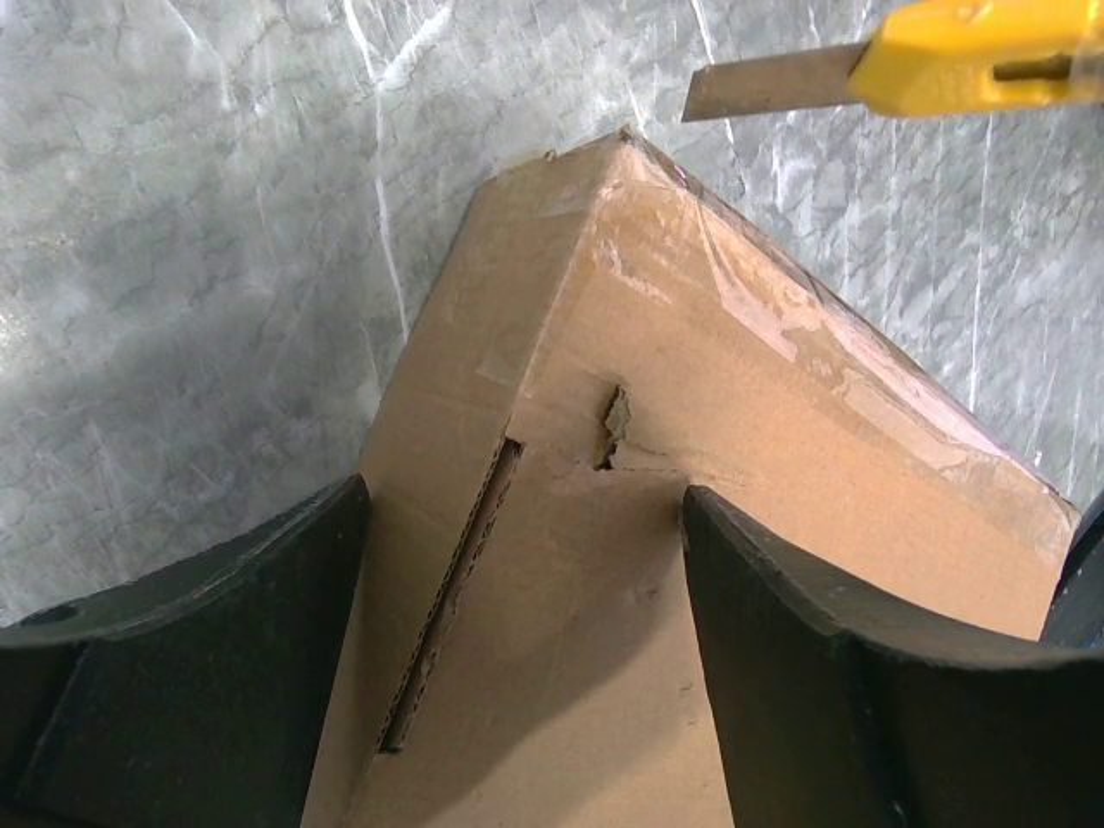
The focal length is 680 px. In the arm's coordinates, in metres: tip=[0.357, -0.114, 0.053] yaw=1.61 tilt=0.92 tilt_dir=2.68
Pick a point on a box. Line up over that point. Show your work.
Box: at (614, 349)
Where the gripper would land: (522, 498)
Error right in the picture ≈ 0.009 m
Error up in the picture ≈ 0.033 m
Picture right, in the arm's axes = (cos(yaw), sin(yaw)) = (cos(1.61), sin(1.61)) = (-0.039, 0.999)
Picture up, in the arm's axes = (-sin(yaw), cos(yaw)) = (-0.999, -0.039)
Move = error right · picture right + error up · picture up = 0.009 · (-0.039, 0.999) + 0.033 · (-0.999, -0.039) = (-0.033, 0.008) m
Target = tip + move = (0.357, -0.114) + (-0.033, 0.008) = (0.324, -0.106) m
Length of the move = √((-0.033)² + 0.008²) = 0.034 m
Lined up before the move (within 0.02 m)? 0.034 ≥ 0.02, so no
